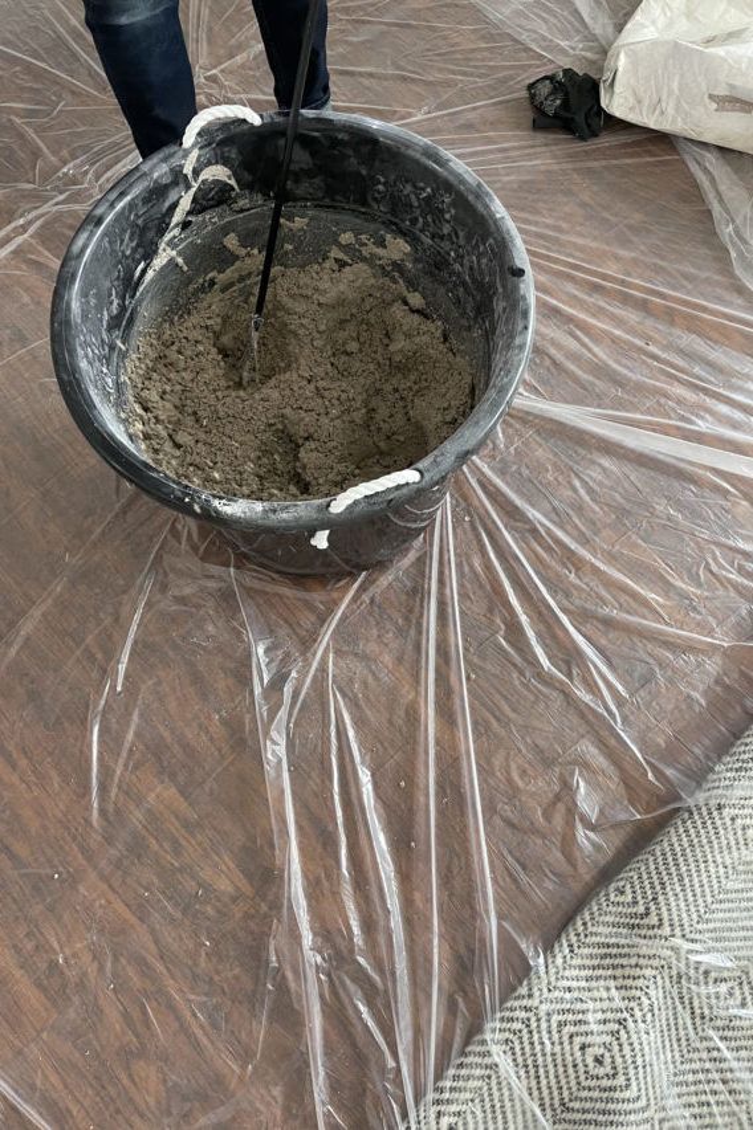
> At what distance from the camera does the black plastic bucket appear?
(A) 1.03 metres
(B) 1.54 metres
(B)
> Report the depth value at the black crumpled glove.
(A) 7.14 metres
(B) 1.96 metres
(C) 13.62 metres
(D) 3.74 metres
(B)
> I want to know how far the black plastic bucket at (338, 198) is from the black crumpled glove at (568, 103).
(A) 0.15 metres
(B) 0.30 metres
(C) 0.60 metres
(C)
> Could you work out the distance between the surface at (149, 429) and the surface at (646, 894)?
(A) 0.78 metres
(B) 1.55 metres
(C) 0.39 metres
(A)
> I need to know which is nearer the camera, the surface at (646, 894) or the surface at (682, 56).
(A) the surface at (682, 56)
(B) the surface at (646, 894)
(B)
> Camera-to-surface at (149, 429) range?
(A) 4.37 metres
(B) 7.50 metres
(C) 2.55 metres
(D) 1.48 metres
(D)
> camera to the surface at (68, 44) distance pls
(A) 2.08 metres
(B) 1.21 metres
(A)
